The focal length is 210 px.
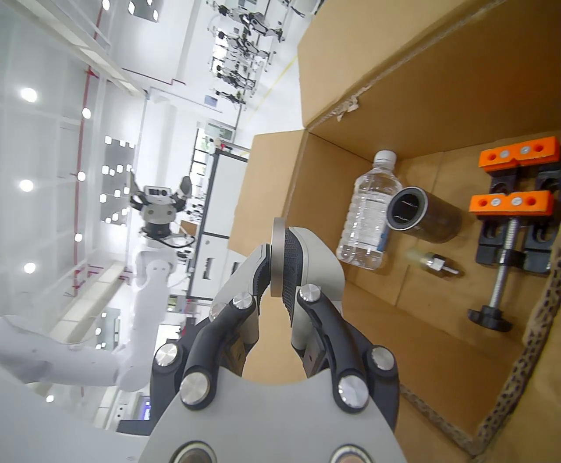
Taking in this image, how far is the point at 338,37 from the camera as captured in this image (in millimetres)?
226

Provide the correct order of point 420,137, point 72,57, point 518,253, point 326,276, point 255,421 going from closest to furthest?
point 255,421
point 326,276
point 518,253
point 420,137
point 72,57

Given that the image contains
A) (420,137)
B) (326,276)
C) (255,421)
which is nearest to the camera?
(255,421)

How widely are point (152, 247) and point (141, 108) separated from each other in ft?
20.995

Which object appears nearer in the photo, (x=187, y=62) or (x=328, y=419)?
(x=328, y=419)

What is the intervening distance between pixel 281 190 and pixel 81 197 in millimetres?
6925

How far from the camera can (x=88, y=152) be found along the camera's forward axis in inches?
191.39

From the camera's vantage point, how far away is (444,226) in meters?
0.236

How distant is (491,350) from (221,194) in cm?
90.2

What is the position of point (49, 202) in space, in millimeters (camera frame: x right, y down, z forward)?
(-4842, -694, 4258)

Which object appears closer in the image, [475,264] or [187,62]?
[475,264]

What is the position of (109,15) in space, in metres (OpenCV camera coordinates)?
(-3.756, -4.883, 4.122)

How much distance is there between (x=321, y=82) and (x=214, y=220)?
2.566 ft

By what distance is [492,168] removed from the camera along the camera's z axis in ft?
0.599

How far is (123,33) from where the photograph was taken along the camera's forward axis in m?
4.441

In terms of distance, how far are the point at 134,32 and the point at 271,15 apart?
3.274 meters

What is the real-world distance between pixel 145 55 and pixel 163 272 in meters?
6.668

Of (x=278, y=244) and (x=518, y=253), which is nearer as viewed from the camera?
(x=278, y=244)

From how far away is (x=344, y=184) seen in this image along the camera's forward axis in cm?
36.5

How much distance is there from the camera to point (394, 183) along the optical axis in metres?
0.309

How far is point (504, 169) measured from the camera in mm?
179

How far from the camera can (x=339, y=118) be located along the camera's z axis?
268 millimetres

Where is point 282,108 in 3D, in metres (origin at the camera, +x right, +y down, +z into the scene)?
(0.058, -1.808, 3.045)
